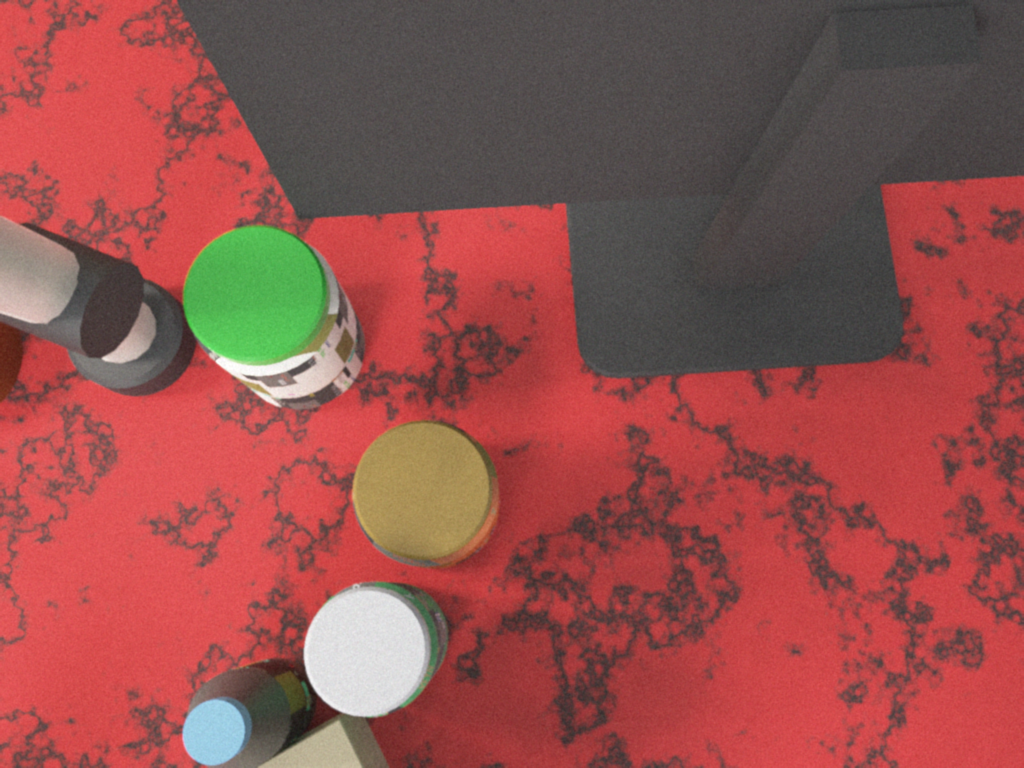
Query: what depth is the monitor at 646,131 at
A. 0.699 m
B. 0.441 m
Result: B
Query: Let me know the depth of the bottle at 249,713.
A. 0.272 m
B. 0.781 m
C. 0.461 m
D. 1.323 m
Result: C
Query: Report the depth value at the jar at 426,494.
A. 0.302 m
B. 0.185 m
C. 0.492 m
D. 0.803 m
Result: C
